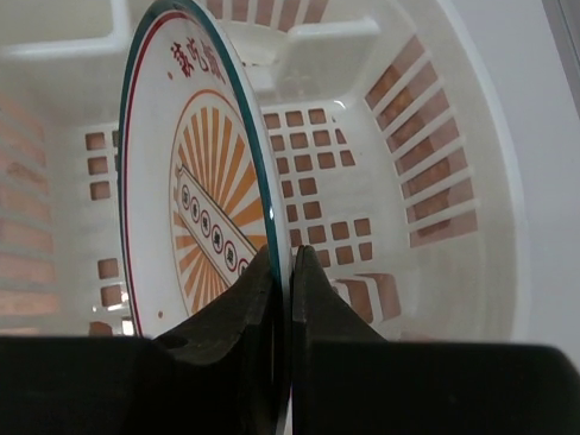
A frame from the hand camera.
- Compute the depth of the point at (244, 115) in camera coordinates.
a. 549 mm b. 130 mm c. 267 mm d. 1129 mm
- b. 130 mm
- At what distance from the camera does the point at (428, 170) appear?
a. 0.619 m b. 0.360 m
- b. 0.360 m
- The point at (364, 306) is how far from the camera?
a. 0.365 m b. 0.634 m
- a. 0.365 m
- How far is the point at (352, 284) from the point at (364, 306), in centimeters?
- 1.9 cm
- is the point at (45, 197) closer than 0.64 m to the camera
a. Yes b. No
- a. Yes
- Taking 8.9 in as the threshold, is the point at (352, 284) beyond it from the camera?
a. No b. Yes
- b. Yes
